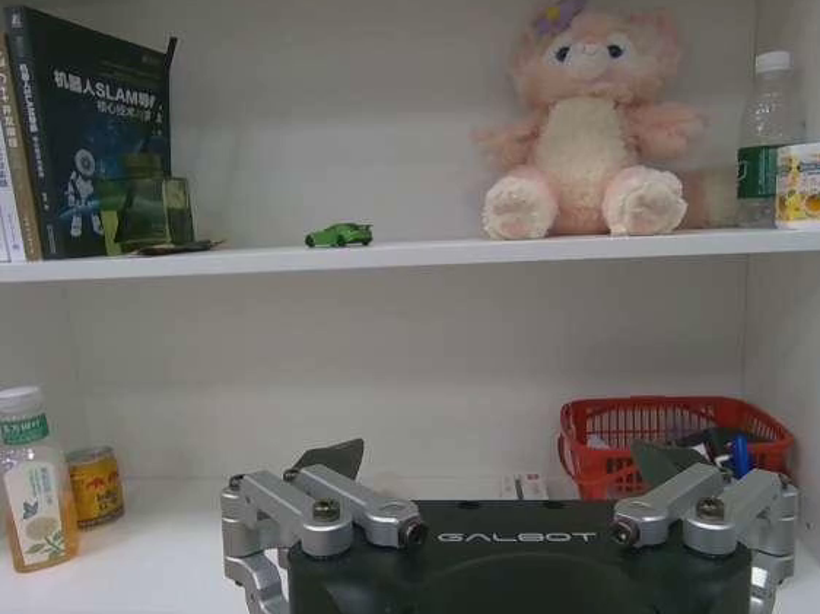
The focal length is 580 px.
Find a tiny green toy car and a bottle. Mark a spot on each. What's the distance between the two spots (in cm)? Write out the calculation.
Tiny green toy car: at (337, 234), depth ≈ 60.2 cm
Bottle: at (28, 479), depth ≈ 62.4 cm
Gap across the image ≈ 43.6 cm
Depth gap = 62.4 − 60.2 = 2.2 cm
Distance = √(gap across the image² + depth gap²) = √(43.6² + 2.2²) = 43.7 cm
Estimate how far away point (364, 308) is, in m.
0.800
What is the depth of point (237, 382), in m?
0.834
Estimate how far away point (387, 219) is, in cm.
77.8
